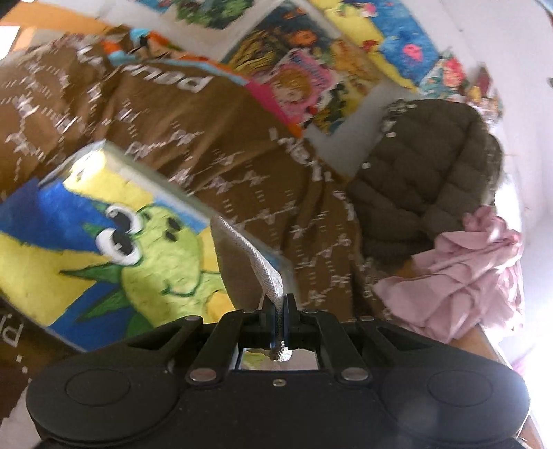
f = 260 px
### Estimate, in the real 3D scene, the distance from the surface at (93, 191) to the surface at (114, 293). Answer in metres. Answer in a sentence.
My estimate is 0.138 metres.

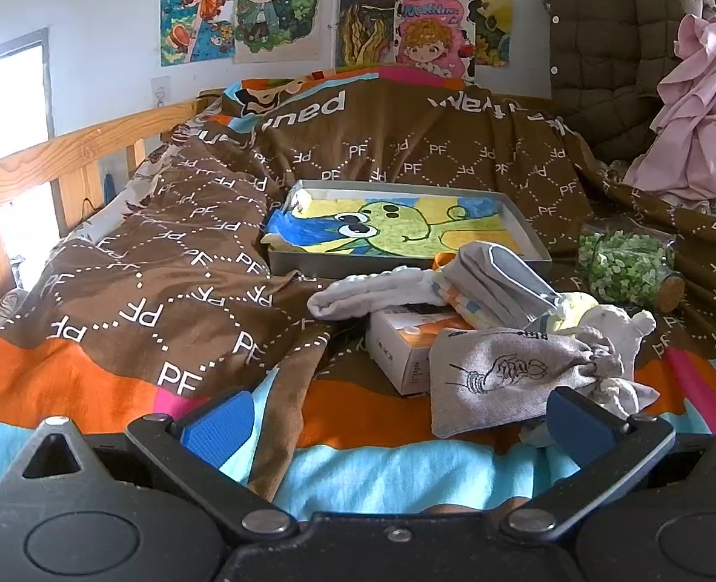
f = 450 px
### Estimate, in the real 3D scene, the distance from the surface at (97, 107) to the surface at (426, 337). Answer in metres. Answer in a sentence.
My estimate is 1.452 metres.

